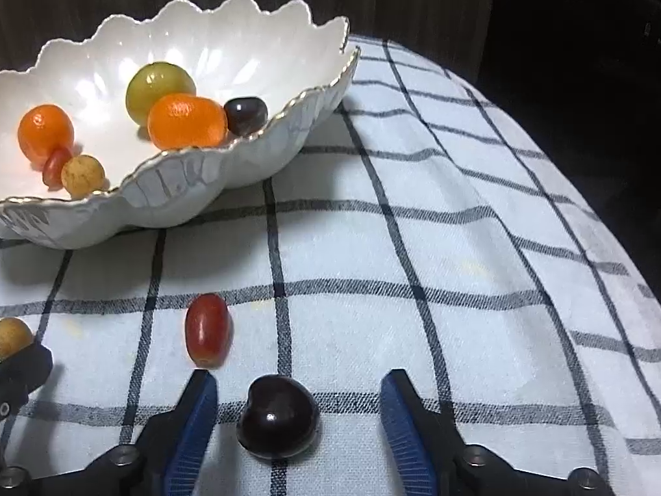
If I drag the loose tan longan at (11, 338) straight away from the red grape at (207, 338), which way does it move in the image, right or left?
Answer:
Left.
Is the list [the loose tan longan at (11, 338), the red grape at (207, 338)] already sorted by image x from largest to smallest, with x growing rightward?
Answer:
No.
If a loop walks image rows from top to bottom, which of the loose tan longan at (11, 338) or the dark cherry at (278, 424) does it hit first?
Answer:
The loose tan longan.
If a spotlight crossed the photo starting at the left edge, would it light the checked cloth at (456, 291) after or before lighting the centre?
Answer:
After.
